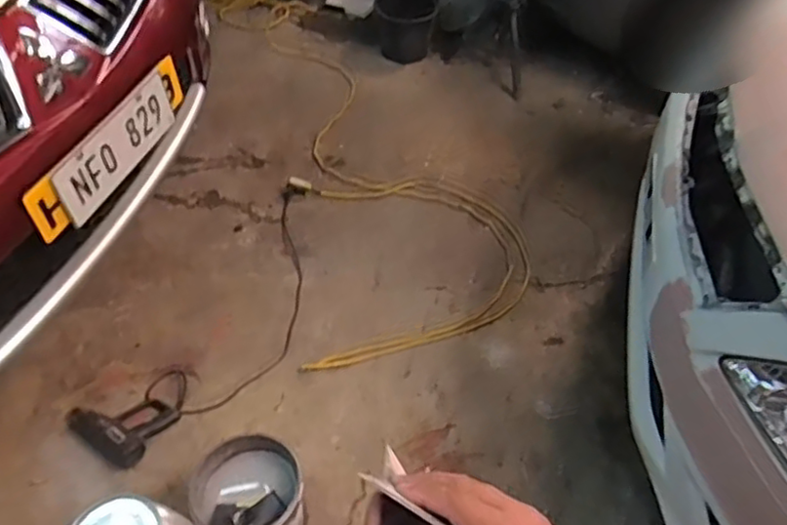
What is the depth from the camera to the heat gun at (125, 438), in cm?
165.0
